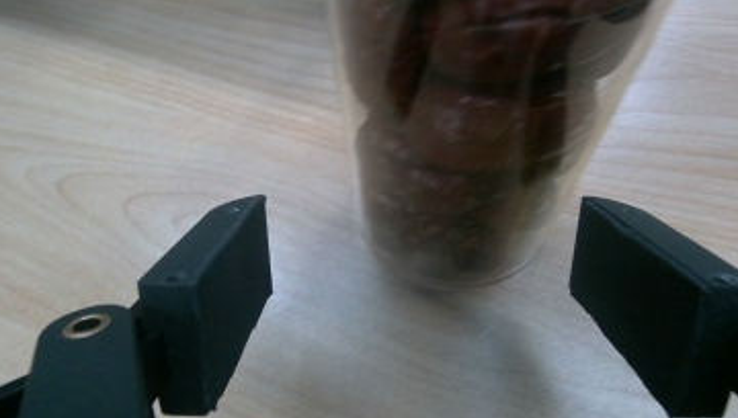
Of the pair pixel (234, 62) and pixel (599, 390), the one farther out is pixel (234, 62).
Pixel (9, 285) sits 127 millimetres from the camera.
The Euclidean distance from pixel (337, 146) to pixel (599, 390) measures 102 millimetres.
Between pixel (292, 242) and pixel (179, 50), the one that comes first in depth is pixel (292, 242).
